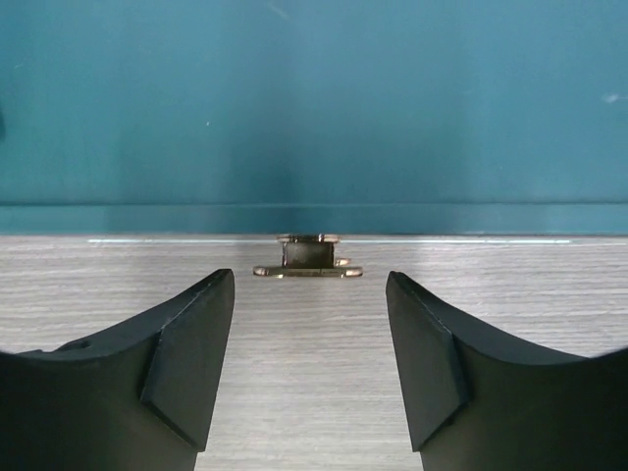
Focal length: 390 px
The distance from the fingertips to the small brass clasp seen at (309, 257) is 2.7 cm.
